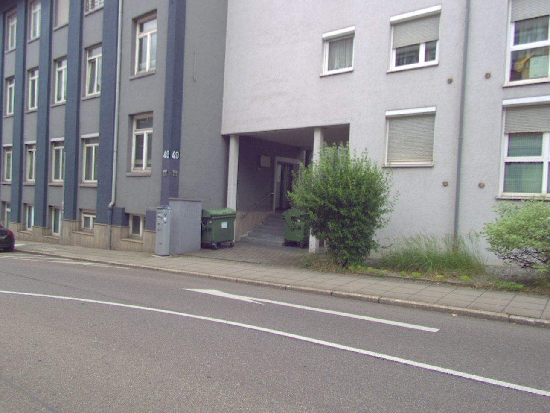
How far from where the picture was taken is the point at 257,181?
18963 millimetres

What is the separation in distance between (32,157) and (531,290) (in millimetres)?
23080

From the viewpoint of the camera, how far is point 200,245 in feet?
49.9

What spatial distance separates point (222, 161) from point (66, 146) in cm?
771

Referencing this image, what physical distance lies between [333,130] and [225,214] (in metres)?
5.02

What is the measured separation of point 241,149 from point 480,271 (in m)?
10.6

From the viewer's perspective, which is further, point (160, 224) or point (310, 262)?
point (160, 224)

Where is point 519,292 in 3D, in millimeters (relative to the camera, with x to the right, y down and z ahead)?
(4596, 1581, 8604)

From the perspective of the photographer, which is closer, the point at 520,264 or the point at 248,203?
the point at 520,264

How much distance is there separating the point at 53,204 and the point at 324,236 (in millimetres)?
15123

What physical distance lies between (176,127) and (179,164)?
1282mm

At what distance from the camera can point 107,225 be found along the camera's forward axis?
16.9 metres

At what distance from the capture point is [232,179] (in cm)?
1675

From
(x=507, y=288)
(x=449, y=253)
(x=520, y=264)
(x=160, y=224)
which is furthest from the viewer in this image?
(x=160, y=224)

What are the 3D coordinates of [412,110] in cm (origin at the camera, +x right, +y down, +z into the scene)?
(386, -264, 1252)

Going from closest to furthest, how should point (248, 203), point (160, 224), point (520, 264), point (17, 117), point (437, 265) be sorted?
point (437, 265) < point (520, 264) < point (160, 224) < point (248, 203) < point (17, 117)

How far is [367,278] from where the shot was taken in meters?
10.1

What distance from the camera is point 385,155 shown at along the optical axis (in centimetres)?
1309

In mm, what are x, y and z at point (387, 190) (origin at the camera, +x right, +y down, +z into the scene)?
(2809, -386, 11089)

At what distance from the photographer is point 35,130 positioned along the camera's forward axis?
21.2 m

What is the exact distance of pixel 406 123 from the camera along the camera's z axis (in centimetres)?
1279

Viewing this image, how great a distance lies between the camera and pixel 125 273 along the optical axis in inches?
445

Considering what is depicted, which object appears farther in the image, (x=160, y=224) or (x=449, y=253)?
(x=160, y=224)
